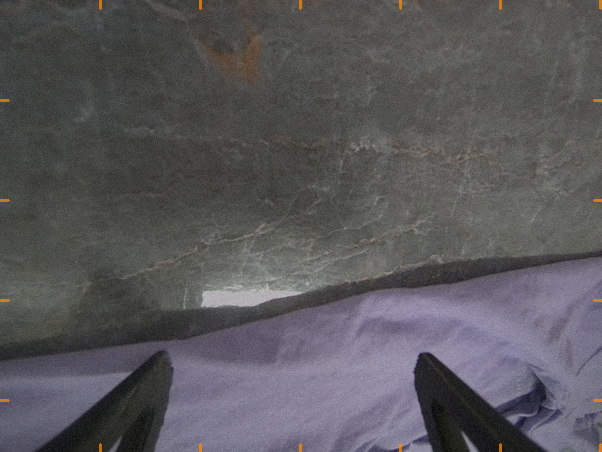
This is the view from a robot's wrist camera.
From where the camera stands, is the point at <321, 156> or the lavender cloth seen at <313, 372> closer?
the point at <321, 156>

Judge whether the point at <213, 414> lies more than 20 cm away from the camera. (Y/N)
N

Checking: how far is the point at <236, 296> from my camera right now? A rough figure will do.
11 cm

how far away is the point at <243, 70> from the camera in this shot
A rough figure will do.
8 cm

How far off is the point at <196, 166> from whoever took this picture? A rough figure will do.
8 cm

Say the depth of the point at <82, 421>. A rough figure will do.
6 cm

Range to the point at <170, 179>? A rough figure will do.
8 cm

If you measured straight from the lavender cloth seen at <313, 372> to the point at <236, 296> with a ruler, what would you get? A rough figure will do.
6 cm

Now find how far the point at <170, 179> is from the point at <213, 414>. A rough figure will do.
11 cm

